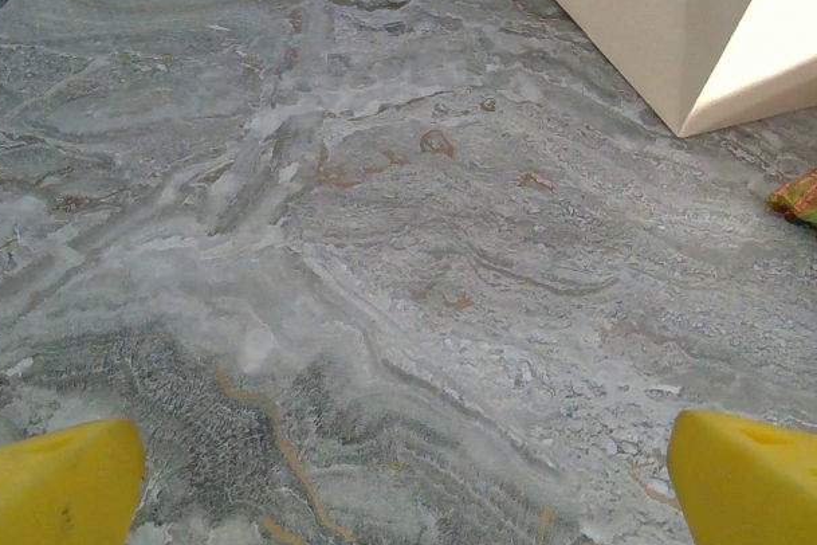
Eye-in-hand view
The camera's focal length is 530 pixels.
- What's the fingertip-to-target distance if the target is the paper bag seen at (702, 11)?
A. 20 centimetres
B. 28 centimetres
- A
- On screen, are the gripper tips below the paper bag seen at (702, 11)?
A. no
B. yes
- B
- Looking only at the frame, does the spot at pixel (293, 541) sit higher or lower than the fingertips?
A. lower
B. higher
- A
